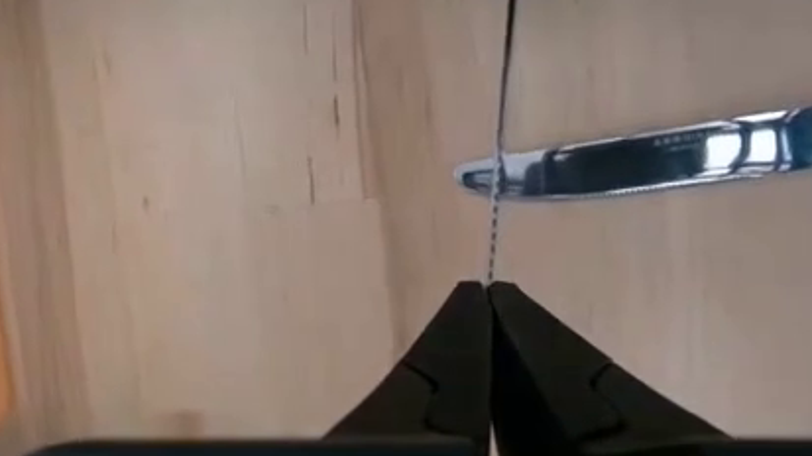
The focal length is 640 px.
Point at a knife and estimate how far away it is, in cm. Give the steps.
Location: (759, 144)
Edges: (774, 110), (785, 172)
Size in pixels = √((785 − 774)² + (172 − 110)²) = 63 px
Physical size ≈ 1.6 cm
Distance from the camera = focal length × physical size / size in pixels = 640 × 1.6 / 63 = 16.3 cm
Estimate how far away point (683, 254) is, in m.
0.172
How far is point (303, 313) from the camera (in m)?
0.198
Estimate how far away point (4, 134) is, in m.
0.218
